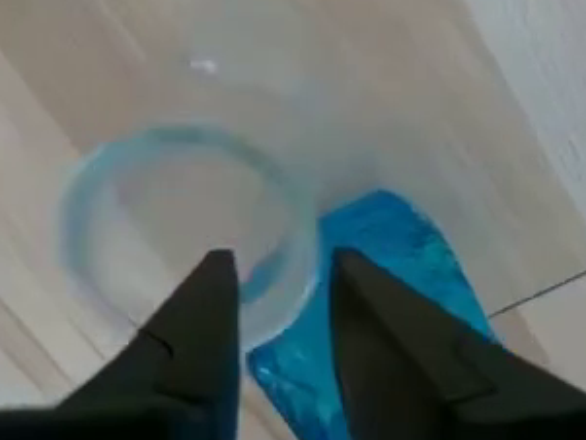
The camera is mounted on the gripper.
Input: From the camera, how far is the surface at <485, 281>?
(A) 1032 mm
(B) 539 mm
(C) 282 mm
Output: (C)
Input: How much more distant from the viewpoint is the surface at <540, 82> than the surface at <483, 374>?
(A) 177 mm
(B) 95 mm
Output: (A)
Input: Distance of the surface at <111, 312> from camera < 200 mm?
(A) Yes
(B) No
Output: (B)
